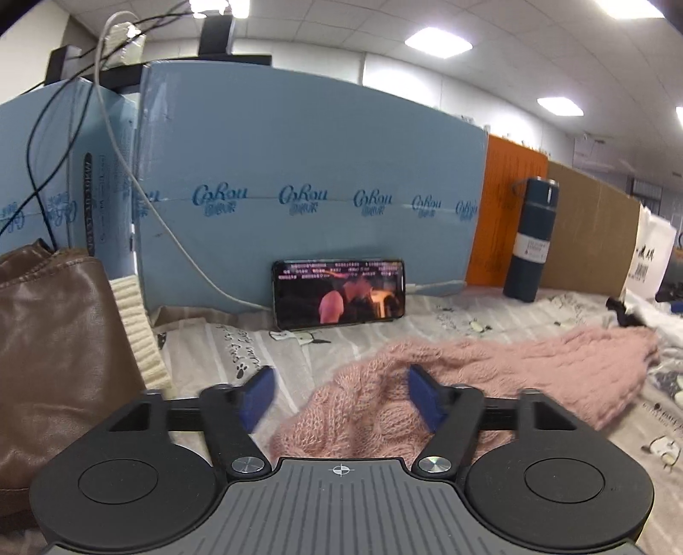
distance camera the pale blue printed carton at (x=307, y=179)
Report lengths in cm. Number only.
31.9
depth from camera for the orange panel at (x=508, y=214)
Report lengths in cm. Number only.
53.6
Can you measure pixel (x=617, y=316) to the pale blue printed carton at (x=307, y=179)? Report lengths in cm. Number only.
59.2
